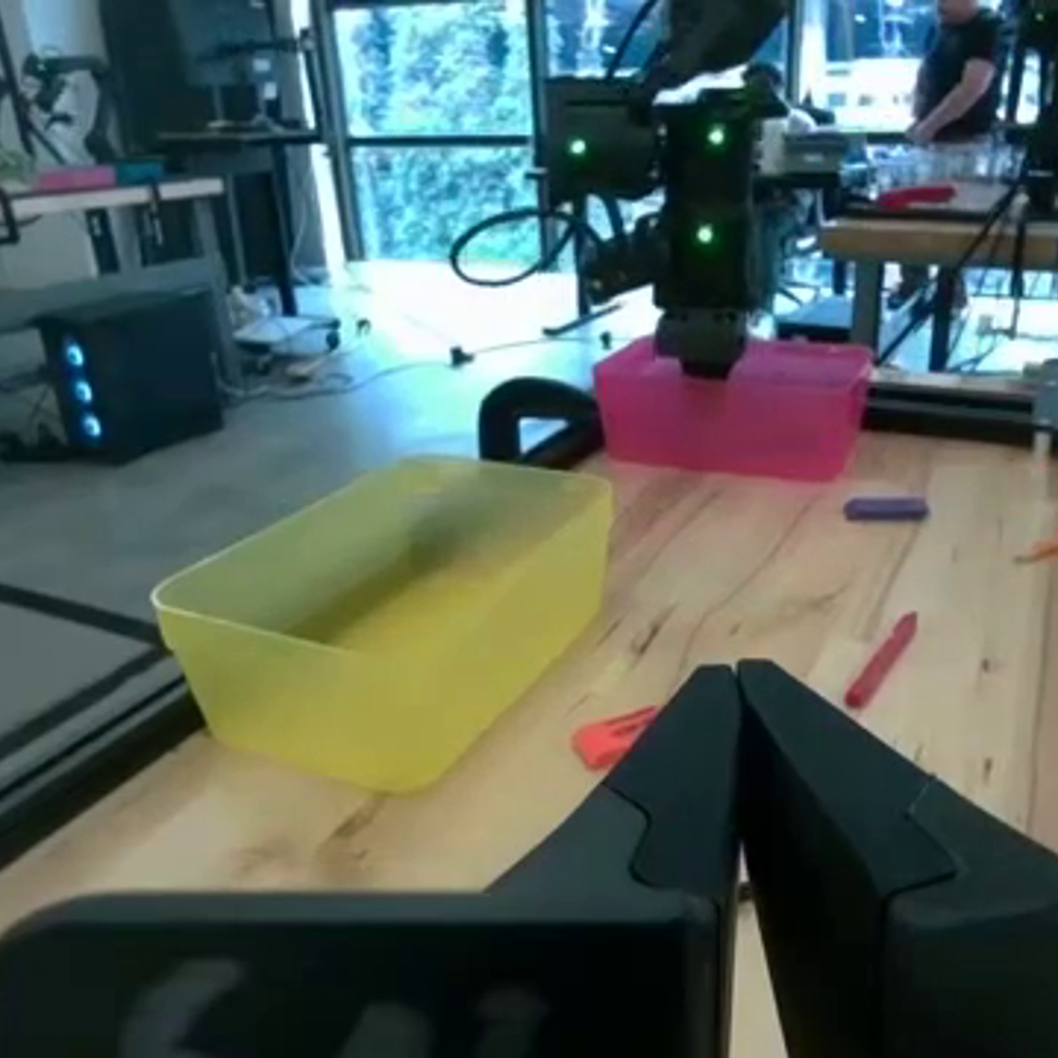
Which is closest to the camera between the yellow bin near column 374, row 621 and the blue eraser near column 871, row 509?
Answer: yellow bin
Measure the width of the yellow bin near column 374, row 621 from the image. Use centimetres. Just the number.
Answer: 19.3
